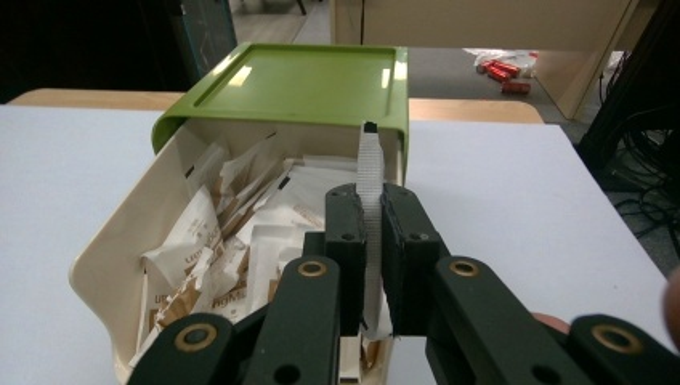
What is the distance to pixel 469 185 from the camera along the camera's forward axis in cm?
34.0

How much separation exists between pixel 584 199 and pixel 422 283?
0.321 meters

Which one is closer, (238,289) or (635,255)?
(238,289)

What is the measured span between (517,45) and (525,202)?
4.952ft

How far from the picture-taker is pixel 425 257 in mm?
76

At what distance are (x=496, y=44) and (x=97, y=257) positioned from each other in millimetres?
1728

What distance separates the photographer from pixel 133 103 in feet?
1.712

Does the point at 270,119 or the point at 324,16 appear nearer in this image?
the point at 270,119

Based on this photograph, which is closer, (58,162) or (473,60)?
(58,162)

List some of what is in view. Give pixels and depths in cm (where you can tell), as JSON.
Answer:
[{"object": "green-lidded box", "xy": [297, 81], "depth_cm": 23.5}, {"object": "white ribbed strip", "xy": [369, 185]}]

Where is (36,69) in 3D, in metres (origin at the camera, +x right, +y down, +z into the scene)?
(-0.984, -0.397, 1.123)

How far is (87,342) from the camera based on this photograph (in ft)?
0.780

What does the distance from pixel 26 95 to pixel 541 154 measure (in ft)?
2.465

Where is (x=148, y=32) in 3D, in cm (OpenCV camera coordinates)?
(-74.5, -62.2, 135.0)

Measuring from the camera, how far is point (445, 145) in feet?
1.282

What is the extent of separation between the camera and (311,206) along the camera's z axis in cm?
21.5

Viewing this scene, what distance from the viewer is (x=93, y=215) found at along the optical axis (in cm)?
32.9

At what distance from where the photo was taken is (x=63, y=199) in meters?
0.347
